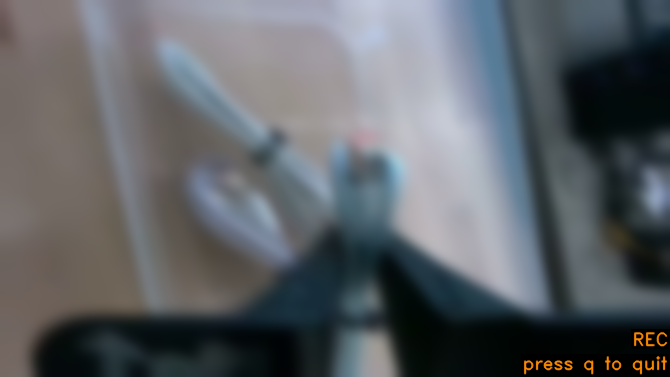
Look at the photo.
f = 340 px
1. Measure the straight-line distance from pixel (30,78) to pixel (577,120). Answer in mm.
2744 mm
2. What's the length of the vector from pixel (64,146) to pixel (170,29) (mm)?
63 mm
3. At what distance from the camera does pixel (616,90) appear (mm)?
2026 mm
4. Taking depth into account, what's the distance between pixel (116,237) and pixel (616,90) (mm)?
2674 mm
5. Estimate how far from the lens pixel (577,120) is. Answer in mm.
2222 mm
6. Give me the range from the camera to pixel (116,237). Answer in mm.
129 mm
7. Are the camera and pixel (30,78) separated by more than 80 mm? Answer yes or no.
yes
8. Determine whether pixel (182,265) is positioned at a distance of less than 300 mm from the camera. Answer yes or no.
yes
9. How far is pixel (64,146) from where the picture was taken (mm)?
123 mm
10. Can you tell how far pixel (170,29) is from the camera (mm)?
144 mm
